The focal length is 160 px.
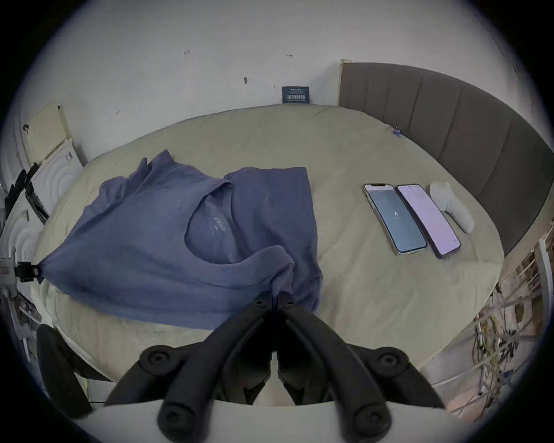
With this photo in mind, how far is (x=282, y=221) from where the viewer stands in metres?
0.193

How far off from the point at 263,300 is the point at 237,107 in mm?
1113

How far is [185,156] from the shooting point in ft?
1.251

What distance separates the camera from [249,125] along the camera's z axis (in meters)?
0.517

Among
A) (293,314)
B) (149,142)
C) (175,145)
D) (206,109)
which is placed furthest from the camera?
(206,109)

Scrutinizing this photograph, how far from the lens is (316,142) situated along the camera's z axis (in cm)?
37.9

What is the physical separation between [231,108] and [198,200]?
37.88 inches

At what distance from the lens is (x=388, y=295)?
0.488ft

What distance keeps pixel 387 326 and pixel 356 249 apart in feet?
0.338

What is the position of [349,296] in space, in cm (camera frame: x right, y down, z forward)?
(7.9, 8.1, 15.4)

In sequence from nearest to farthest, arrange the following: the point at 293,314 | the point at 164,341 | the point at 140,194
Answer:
1. the point at 293,314
2. the point at 164,341
3. the point at 140,194

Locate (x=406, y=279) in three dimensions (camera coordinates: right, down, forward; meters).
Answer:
(0.165, 0.073, 0.157)

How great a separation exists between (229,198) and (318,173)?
0.558 feet

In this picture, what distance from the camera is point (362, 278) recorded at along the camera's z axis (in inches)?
6.52

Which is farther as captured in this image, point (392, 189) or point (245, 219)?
point (392, 189)

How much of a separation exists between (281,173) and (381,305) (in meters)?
0.223

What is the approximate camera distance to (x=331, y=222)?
8.64 inches

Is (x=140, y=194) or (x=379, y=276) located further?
(x=140, y=194)

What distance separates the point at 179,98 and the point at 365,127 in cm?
106.6

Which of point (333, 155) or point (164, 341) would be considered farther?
point (333, 155)

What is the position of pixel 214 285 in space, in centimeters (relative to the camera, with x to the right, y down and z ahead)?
(-6.3, 6.3, 14.8)

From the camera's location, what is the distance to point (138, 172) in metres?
0.274

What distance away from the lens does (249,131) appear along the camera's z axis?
45.9cm
